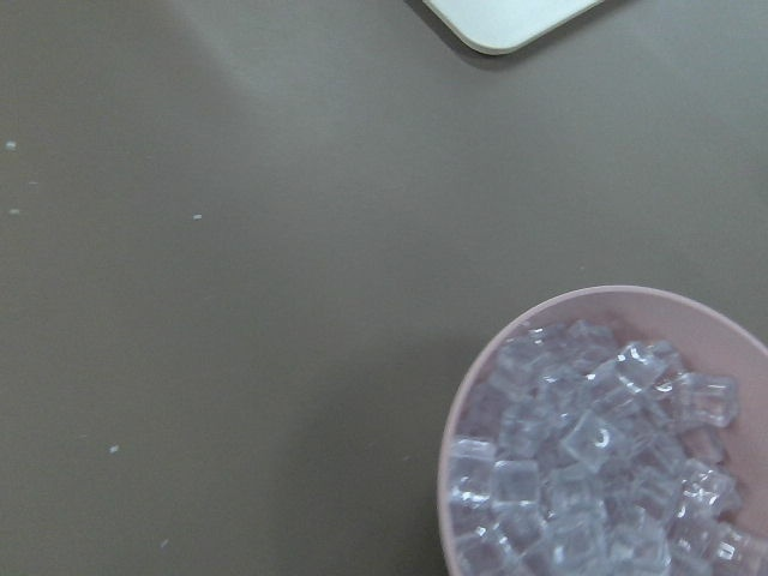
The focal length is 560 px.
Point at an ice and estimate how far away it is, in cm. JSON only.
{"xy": [471, 455], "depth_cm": 27.5}
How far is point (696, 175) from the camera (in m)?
0.449
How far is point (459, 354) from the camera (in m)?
0.365
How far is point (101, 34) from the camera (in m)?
0.430
